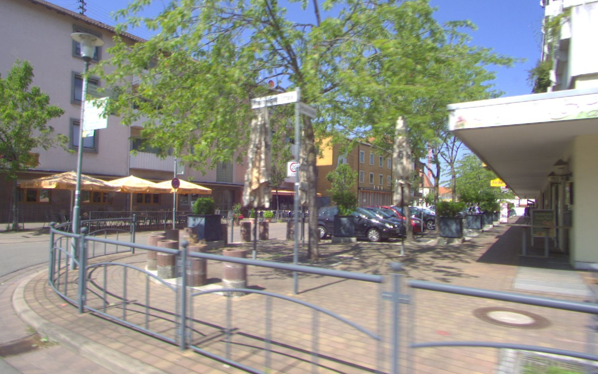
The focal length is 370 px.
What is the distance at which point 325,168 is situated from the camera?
47876 mm

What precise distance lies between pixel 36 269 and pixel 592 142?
11.8 meters

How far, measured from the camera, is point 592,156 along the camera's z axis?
25.7 ft

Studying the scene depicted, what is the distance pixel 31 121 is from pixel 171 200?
544 inches

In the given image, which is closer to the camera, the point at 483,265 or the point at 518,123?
the point at 518,123

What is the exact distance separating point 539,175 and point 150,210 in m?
20.4

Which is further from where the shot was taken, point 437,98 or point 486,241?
point 486,241

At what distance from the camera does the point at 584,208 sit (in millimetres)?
7864

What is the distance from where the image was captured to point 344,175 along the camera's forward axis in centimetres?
4056

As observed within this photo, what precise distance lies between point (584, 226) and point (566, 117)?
9.14 ft

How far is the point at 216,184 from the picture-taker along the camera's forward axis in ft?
102

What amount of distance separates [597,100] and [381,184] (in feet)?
177

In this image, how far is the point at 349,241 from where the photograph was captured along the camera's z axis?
12.2 metres

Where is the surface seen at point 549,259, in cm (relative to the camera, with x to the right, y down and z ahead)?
(618, 172, 950)

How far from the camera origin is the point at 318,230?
8919 millimetres

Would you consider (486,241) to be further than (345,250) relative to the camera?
Yes

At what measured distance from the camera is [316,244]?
879cm

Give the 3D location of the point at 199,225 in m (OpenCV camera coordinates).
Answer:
(-2.68, 0.99, 9.91)

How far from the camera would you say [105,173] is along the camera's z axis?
23.6 metres

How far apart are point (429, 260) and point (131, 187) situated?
14.7 metres

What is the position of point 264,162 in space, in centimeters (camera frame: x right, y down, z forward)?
(-72, -47, 759)

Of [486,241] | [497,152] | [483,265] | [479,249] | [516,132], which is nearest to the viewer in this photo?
[516,132]

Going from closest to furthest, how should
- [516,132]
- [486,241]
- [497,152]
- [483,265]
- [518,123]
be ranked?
[518,123]
[516,132]
[483,265]
[497,152]
[486,241]
